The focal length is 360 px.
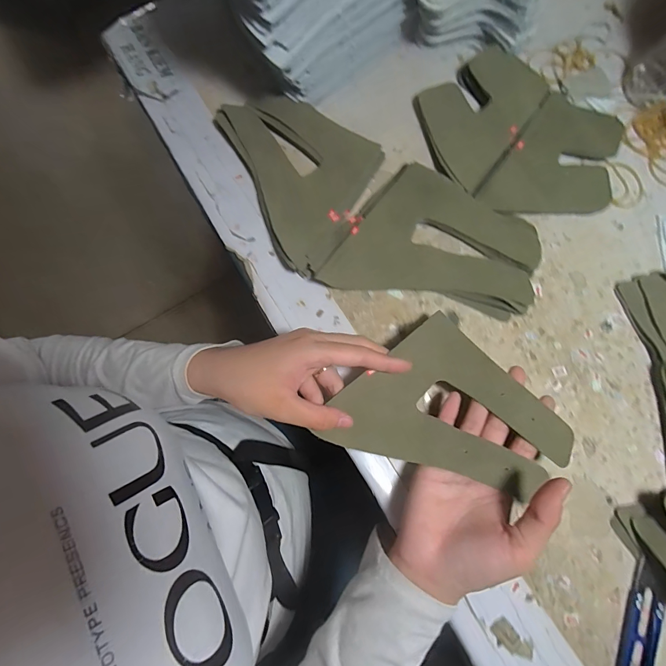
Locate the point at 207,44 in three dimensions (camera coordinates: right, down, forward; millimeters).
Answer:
(-144, -329, 408)

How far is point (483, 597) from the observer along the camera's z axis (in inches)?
10.73

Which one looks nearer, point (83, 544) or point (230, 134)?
point (83, 544)

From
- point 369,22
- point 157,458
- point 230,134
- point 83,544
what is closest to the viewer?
point 83,544

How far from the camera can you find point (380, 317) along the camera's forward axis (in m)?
0.321

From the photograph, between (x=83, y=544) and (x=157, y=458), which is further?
(x=157, y=458)

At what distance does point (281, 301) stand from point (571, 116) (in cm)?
32.8

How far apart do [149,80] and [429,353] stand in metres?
0.412

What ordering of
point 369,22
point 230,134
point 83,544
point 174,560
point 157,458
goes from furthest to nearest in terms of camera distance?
1. point 230,134
2. point 369,22
3. point 157,458
4. point 174,560
5. point 83,544

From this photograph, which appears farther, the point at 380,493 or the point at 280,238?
the point at 280,238

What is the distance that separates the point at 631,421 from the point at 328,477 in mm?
333

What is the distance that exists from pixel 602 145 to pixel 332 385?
1.123ft

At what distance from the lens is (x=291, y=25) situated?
0.270 m

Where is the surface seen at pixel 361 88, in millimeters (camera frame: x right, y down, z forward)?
(30, -262, 383)

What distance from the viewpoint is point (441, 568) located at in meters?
0.230

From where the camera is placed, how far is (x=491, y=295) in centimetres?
31.0

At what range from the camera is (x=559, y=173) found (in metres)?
0.339

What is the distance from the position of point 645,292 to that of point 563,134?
165 mm

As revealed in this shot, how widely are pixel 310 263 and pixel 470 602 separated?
0.299m

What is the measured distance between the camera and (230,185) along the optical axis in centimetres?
35.7

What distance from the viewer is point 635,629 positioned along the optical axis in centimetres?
25.8

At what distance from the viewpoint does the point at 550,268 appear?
1.076ft

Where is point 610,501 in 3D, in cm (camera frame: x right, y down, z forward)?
(21.9, 13.4, 28.3)
